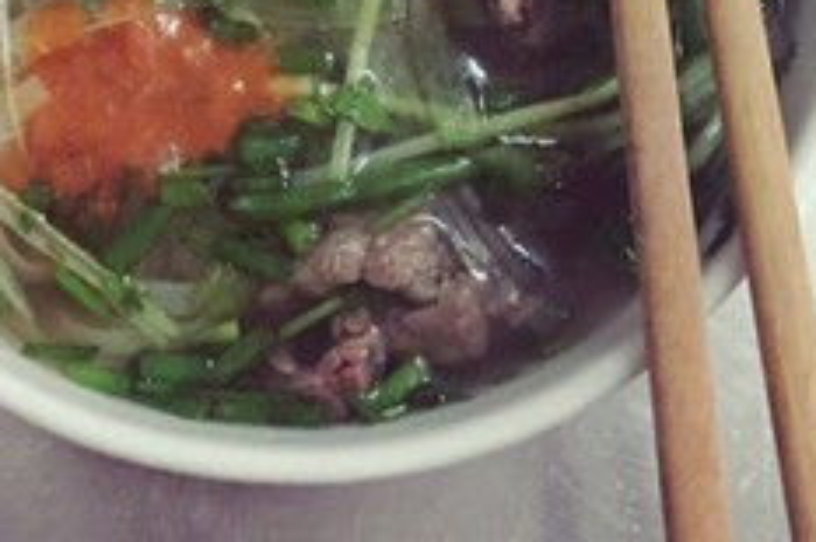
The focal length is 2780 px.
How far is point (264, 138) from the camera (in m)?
0.453
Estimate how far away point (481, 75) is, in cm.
45.8
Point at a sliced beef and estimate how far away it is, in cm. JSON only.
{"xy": [415, 295], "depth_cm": 44.5}
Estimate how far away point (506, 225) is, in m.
0.452
